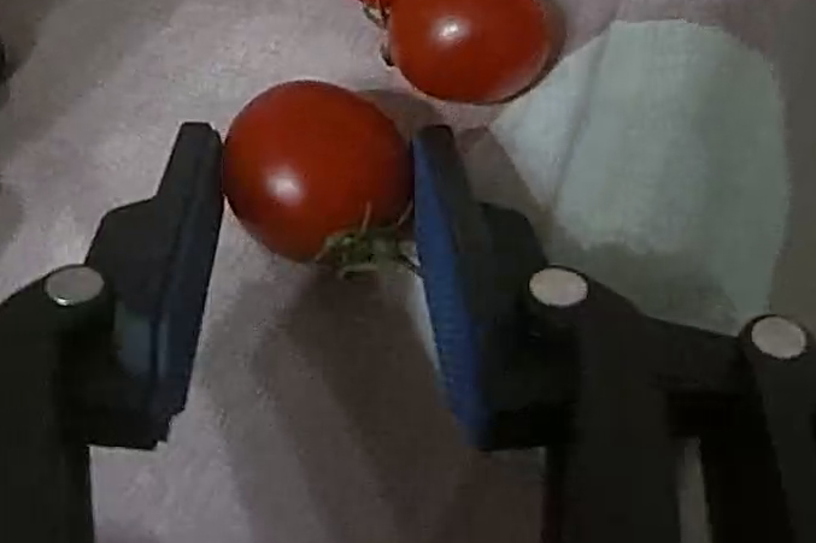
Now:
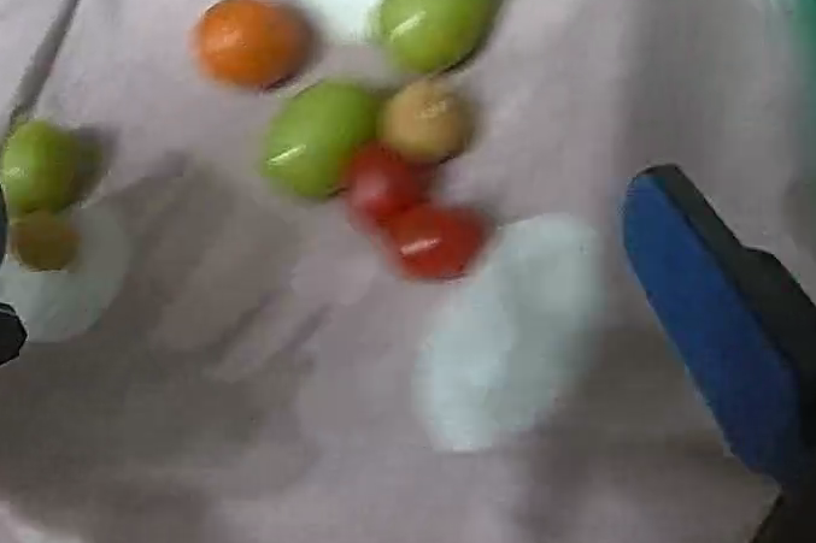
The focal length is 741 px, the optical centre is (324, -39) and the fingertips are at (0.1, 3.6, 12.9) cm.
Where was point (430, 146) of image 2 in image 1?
out of view
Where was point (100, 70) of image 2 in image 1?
out of view
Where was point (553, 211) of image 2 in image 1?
[679, 5]
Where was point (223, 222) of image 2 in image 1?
out of view
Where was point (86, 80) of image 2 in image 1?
out of view
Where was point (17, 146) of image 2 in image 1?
out of view
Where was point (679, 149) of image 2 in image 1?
out of view
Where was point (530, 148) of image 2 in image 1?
out of view
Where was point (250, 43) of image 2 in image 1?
out of view
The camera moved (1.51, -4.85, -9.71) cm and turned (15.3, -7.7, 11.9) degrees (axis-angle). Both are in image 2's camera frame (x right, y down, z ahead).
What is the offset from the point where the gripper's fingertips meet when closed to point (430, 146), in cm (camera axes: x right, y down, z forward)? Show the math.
In image 1: out of view, so can't triangulate
Depth ~ 23.8 cm
Right of the camera ~ 3.5 cm
Down from the camera ~ 6.1 cm
Offset = (right, down, depth) - fingertips = (3.5, 6.1, 23.8) - (0.1, 3.6, 12.9) = (3.4, 2.5, 10.9) cm
Is that point where the fingertips would close? no
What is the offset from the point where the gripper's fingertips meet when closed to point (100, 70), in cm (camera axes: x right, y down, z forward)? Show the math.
In image 1: out of view, so can't triangulate
Depth ~ 35.5 cm
Right of the camera ~ -11.2 cm
Down from the camera ~ 5.5 cm
Offset = (right, down, depth) - fingertips = (-11.2, 5.5, 35.5) - (0.1, 3.6, 12.9) = (-11.3, 1.9, 22.6) cm
Is that point where the fingertips would close? no
